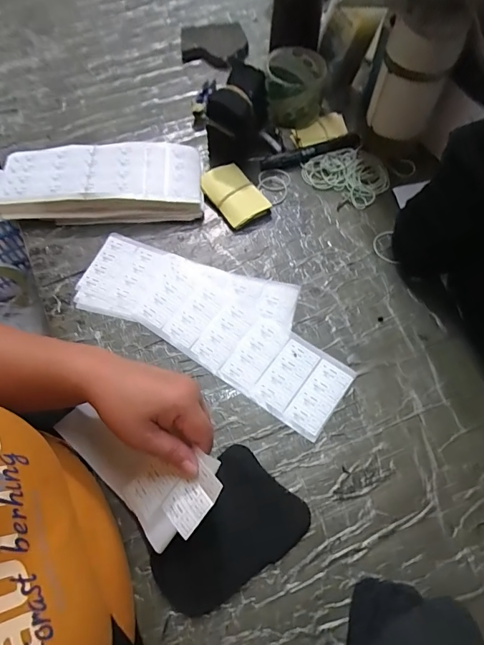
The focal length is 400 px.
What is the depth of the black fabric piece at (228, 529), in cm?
38.1
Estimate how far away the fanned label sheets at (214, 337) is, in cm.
47.8
